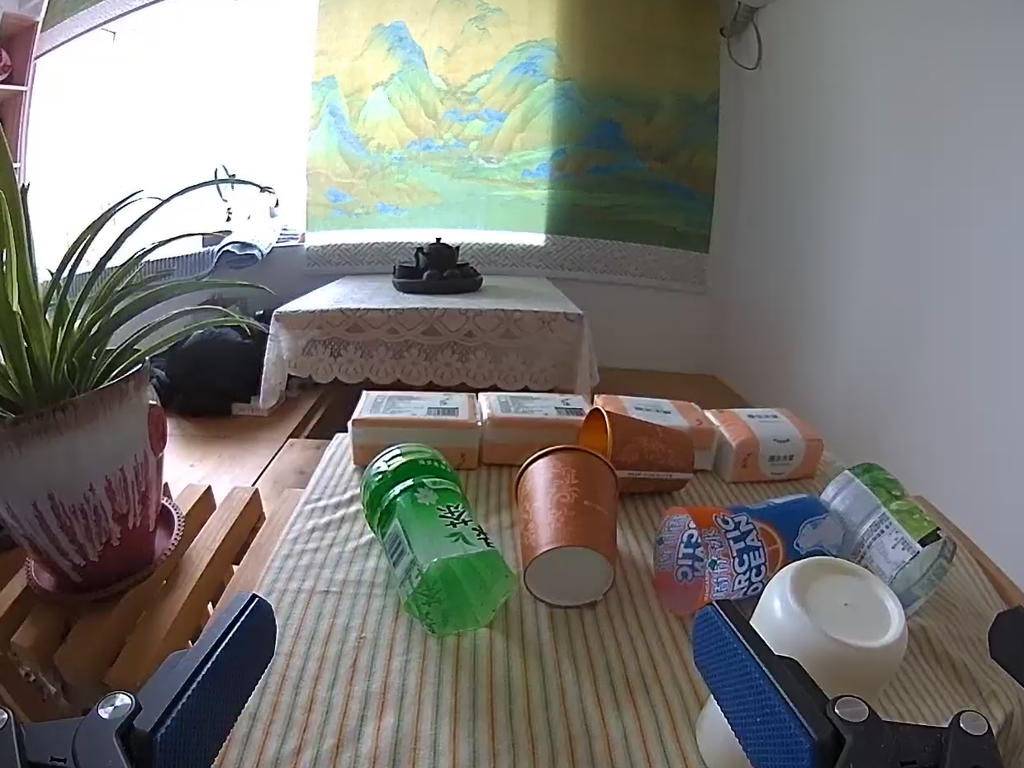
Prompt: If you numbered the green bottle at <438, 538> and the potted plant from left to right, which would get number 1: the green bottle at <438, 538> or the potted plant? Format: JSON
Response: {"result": "the potted plant"}

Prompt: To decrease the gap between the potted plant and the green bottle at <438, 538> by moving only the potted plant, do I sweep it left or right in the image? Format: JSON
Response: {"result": "right"}

